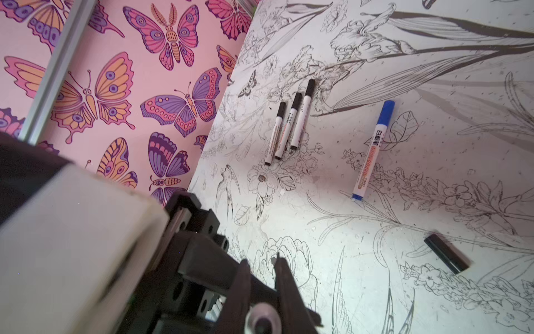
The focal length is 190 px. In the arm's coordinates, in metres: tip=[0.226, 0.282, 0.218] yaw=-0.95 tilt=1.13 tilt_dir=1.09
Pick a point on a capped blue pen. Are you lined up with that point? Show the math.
Capped blue pen: pixel (373, 147)
Going straight down, the gripper lands at: (378, 265)
Offset right in the picture ≈ 0.033 m (measured parallel to the ground, though from here the point appears left of the landing spot)
Offset up in the picture ≈ 0.134 m
Picture right, in the arm's axes = (cos(yaw), sin(yaw)) = (cos(-0.95), sin(-0.95)) = (0.582, -0.813)
Picture up, in the arm's axes = (-sin(yaw), cos(yaw)) = (0.813, 0.582)
Move = offset right × picture right + offset up × picture up = 0.033 × (0.582, -0.813) + 0.134 × (0.813, 0.582) = (0.128, 0.051) m
New position = tip + move = (0.226, 0.282) + (0.128, 0.051) = (0.354, 0.333) m
Distance to move = √(0.128² + 0.051²) = 0.138 m
Lined up (within 0.02 m)? 0.138 ≥ 0.02, so no
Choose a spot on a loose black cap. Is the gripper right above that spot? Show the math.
Loose black cap: pixel (446, 257)
Going straight down, the gripper lands at: (378, 265)
Offset right in the picture ≈ 0.065 m
Offset up in the picture ≈ 0.006 m
Picture right, in the arm's axes = (cos(yaw), sin(yaw)) = (cos(-0.95), sin(-0.95)) = (0.582, -0.813)
Picture up, in the arm's axes = (-sin(yaw), cos(yaw)) = (0.813, 0.582)
Move = offset right × picture right + offset up × picture up = 0.065 × (0.582, -0.813) + 0.006 × (0.813, 0.582) = (0.043, -0.049) m
New position = tip + move = (0.226, 0.282) + (0.043, -0.049) = (0.269, 0.233) m
Distance to move = √(0.043² + (-0.049)²) = 0.065 m
Lined up (within 0.02 m)? 0.065 ≥ 0.02, so no
